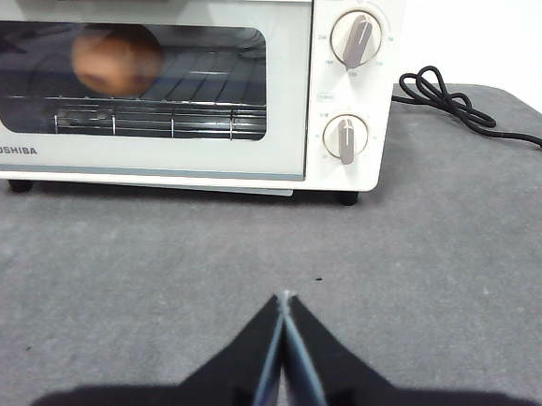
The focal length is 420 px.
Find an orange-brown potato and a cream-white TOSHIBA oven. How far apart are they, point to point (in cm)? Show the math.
Orange-brown potato: at (116, 58), depth ≈ 32.5 cm
Cream-white TOSHIBA oven: at (108, 122), depth ≈ 35.5 cm
Difference in the image plane ≈ 4.6 cm
Depth difference = 35.5 - 32.5 = 3.0 cm
Straight-line distance = √(difference in the image plane² + depth difference²) = √(4.6² + 3.0²) = 5.5 cm
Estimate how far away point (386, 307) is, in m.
0.300
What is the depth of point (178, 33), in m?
0.312
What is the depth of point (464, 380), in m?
0.254
